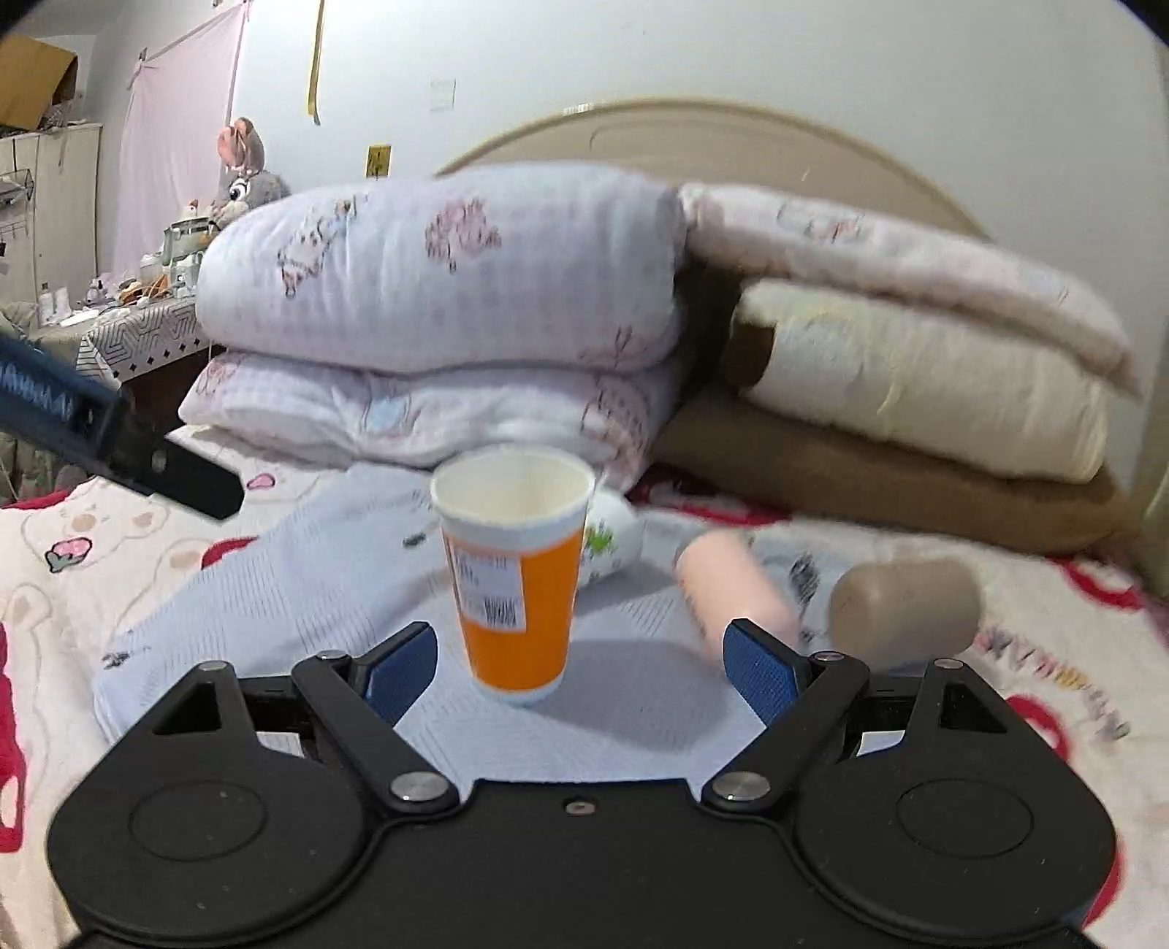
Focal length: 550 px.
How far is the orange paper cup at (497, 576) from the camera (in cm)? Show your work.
Physical size: about 14.4 cm
Endpoints: (480, 684), (519, 445)
Size in pixels = sqrt((519 - 480)^2 + (684 - 445)^2) = 242 px
Depth = focal length * physical size / size in pixels = 550 * 14.4 / 242 = 32.7 cm
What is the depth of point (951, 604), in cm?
30.7
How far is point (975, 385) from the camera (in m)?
0.454
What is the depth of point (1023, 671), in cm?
35.3
